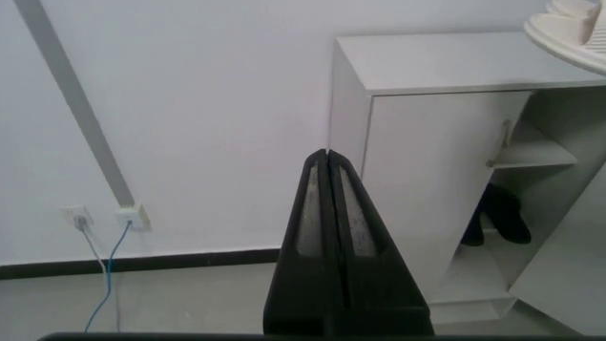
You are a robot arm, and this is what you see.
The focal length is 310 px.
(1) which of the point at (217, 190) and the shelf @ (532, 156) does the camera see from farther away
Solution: That's the point at (217, 190).
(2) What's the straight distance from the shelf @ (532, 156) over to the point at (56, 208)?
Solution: Best guess: 126.6 cm.
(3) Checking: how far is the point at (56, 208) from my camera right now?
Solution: Estimated at 93.1 cm.
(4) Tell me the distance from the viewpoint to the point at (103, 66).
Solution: Close to 68.6 cm.
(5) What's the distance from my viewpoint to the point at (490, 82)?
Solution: Approximately 46.6 cm.
